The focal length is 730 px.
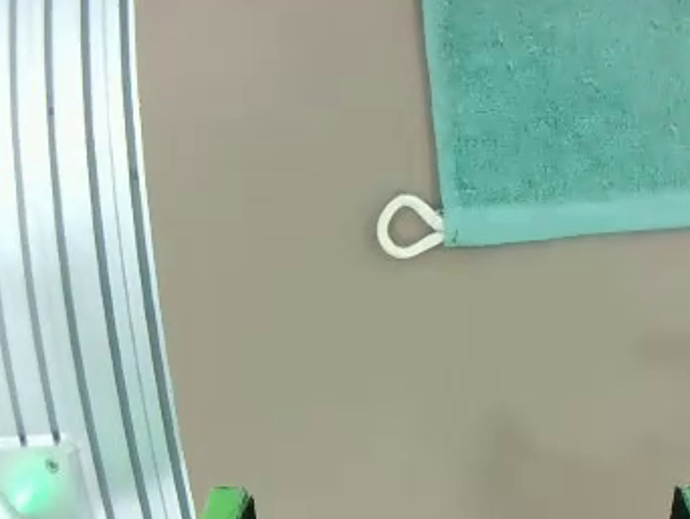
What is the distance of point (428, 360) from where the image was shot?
340mm

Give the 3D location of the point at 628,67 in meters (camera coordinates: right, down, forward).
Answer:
(0.132, -0.094, 0.324)

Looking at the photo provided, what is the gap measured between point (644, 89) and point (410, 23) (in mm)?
116

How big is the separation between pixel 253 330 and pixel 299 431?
53mm

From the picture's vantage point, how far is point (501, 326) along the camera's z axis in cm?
33.7

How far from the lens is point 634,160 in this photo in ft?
1.070

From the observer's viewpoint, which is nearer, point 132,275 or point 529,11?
point 529,11

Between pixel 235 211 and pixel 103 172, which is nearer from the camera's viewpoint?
pixel 235 211

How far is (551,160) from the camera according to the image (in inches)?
12.94

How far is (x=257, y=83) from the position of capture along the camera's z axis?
336mm

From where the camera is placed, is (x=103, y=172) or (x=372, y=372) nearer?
(x=372, y=372)

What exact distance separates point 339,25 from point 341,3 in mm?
11

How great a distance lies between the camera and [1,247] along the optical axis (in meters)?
0.489

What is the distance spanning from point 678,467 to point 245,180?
258 millimetres

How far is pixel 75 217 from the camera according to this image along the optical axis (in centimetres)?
48.4

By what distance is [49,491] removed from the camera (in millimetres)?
485

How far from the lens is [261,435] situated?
1.138 ft

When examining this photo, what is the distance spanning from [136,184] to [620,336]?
324mm

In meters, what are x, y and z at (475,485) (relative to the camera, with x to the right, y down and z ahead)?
(0.062, 0.110, 0.342)

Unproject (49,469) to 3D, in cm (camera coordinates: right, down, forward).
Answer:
(-21.6, 14.5, 48.5)

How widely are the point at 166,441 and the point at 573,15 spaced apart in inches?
14.68
